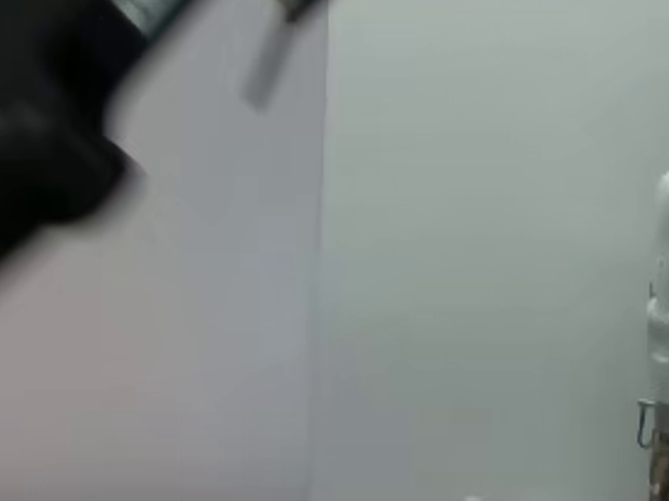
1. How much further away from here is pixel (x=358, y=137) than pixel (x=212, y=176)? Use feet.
About 6.6 ft
